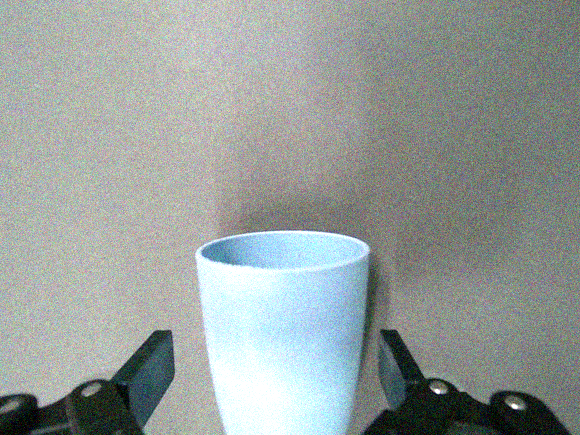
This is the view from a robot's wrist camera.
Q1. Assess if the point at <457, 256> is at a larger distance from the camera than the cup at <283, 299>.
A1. yes

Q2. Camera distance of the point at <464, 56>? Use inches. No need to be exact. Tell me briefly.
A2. Seen from the camera, the point at <464, 56> lies at a depth of 7 in.

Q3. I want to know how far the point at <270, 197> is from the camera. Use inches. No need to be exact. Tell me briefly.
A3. The range from the camera to the point at <270, 197> is 8 in.

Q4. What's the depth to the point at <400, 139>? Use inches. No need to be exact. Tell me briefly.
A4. The point at <400, 139> appears at a camera distance of 7 in.

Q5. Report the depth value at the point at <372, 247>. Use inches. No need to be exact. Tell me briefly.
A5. Measured from the camera, the point at <372, 247> is 8 in away.

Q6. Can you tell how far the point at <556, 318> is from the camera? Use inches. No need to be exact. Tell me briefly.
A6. The point at <556, 318> lies at roughly 7 in from the camera.

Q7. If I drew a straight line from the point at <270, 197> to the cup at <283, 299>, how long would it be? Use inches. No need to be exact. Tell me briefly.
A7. From the point at <270, 197> to the cup at <283, 299> it is 3 in.

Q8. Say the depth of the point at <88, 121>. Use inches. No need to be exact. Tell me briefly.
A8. In camera coordinates, the point at <88, 121> has a depth of 8 in.

